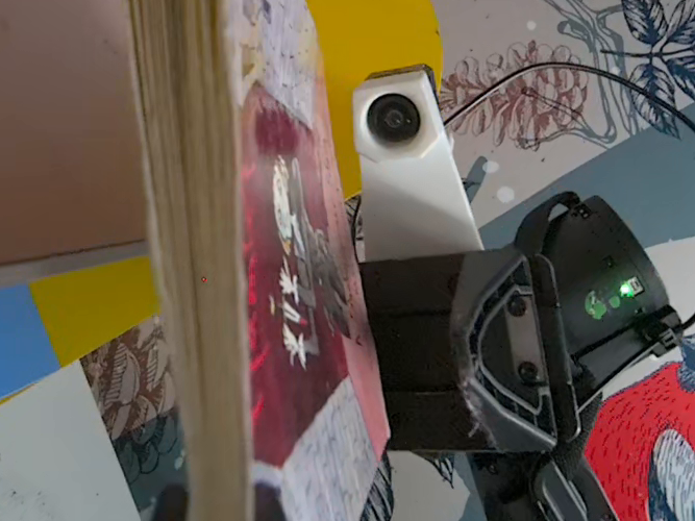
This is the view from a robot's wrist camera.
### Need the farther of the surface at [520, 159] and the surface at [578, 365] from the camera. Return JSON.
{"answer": "surface at [520, 159]"}

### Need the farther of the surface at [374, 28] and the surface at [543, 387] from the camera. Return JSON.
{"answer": "surface at [374, 28]"}

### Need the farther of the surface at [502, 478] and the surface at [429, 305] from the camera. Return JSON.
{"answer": "surface at [502, 478]"}

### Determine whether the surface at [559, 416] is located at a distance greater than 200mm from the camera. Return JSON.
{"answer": true}

